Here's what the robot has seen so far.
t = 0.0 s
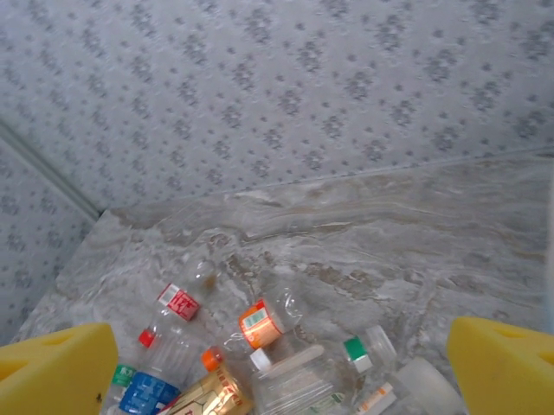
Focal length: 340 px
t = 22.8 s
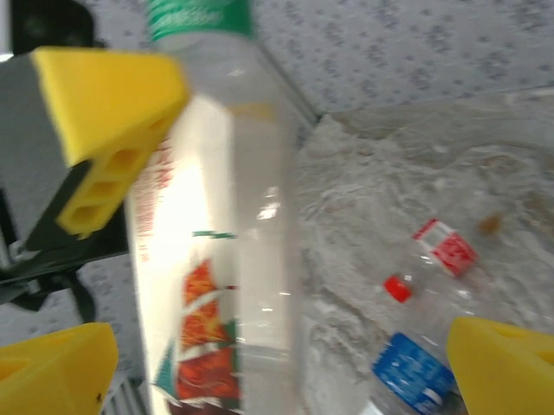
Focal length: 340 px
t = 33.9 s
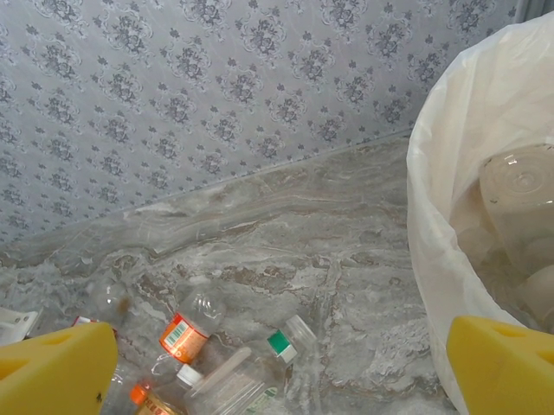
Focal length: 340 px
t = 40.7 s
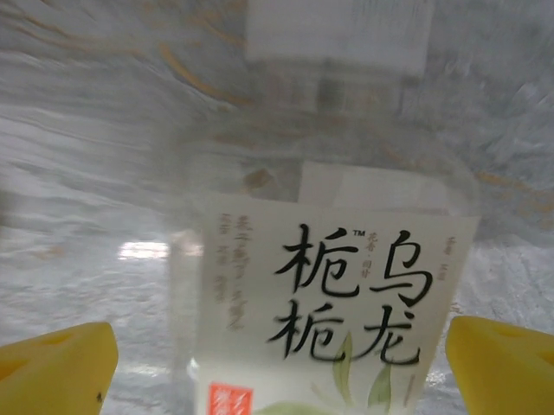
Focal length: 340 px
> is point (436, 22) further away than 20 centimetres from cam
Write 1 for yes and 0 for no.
0
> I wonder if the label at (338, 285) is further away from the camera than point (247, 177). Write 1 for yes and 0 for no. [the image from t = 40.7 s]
0
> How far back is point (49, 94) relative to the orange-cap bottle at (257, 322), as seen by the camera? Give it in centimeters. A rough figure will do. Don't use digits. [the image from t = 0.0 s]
twenty-four centimetres
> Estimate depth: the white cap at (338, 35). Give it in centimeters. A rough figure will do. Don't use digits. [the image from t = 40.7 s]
ten centimetres
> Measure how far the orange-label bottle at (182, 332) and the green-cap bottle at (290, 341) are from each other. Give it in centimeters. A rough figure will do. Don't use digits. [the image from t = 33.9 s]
fourteen centimetres
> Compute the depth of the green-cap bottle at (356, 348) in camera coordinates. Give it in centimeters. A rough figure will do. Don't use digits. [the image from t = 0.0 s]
thirty-seven centimetres
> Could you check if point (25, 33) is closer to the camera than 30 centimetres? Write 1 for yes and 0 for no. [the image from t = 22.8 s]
1
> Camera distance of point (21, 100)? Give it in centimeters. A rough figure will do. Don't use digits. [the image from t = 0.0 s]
seventy-one centimetres
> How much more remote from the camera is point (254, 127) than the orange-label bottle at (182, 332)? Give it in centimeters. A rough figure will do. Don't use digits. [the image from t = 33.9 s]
seventeen centimetres
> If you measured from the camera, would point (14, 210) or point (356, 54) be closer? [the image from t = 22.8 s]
point (14, 210)
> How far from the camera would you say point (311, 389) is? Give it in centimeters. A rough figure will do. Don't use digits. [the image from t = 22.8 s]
forty-one centimetres
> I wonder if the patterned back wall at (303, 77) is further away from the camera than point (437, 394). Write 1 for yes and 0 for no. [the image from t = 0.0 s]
1
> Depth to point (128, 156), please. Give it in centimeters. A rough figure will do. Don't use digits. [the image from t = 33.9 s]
sixty-two centimetres
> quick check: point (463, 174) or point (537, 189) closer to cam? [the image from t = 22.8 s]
point (537, 189)
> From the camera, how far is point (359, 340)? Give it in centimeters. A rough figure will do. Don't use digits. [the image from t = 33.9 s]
forty-one centimetres
